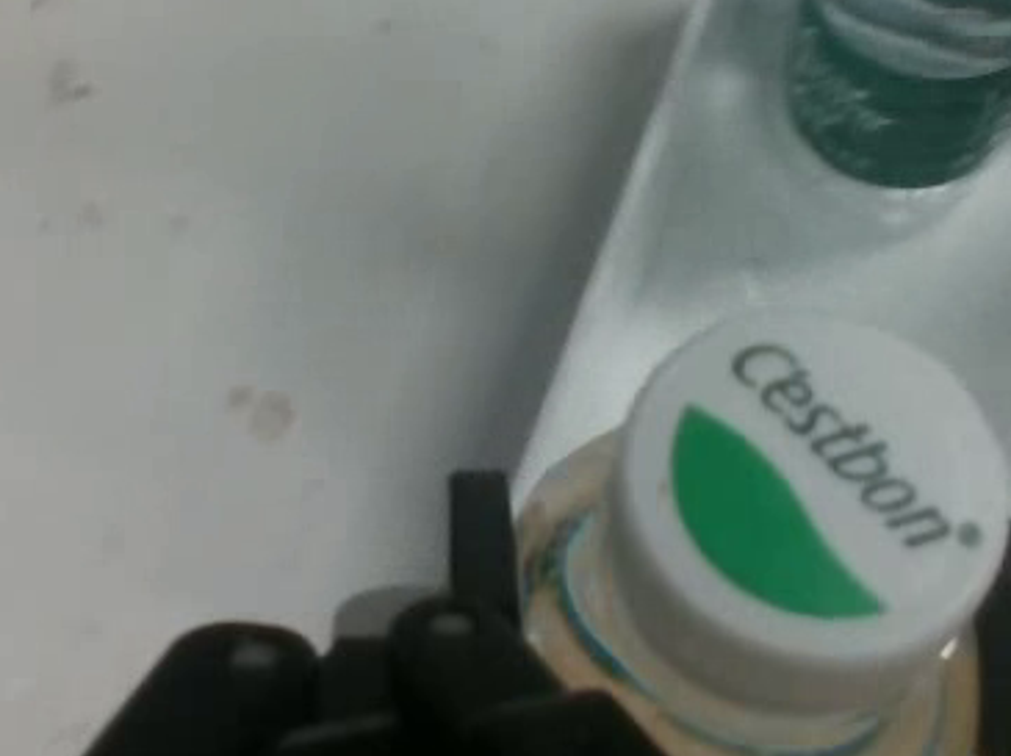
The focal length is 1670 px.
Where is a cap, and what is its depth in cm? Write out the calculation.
Pixel: (807, 499)
Opposite edges: (762, 708), (853, 326)
Size in pixels = √((853 - 762)² + (708 - 326)²) = 393 px
True size ≈ 3.7 cm
Depth = focal length · true size / size in pixels = 1670 · 3.7 / 393 = 15.7 cm
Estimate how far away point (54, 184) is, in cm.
50.6
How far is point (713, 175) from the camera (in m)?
0.483
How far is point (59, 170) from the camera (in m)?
0.508
